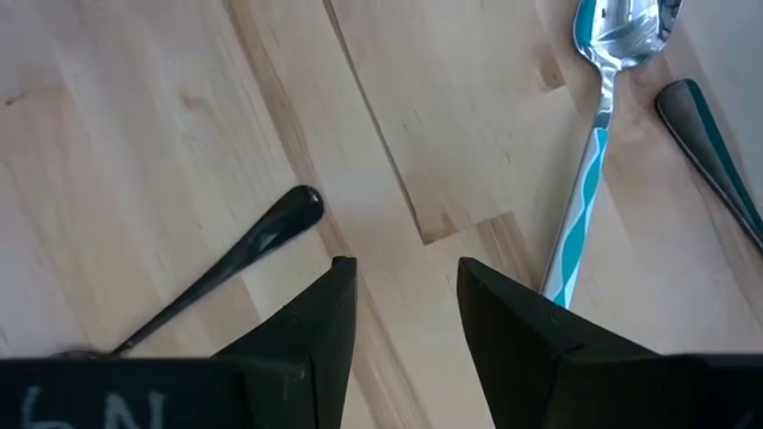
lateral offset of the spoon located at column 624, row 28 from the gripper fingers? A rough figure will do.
right by 9 centimetres
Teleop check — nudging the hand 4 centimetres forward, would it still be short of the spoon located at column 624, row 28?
yes
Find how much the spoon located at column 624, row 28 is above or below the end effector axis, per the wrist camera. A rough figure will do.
up by 7 centimetres
